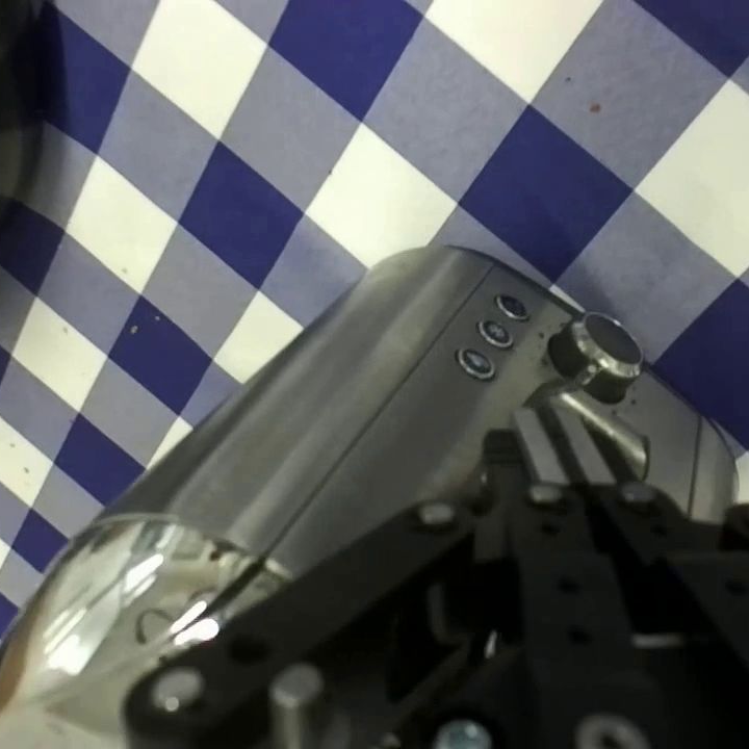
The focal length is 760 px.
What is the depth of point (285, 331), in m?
0.32
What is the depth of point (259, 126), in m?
0.29
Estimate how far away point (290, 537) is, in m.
0.13
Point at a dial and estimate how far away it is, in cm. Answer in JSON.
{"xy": [609, 346], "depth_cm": 21.5}
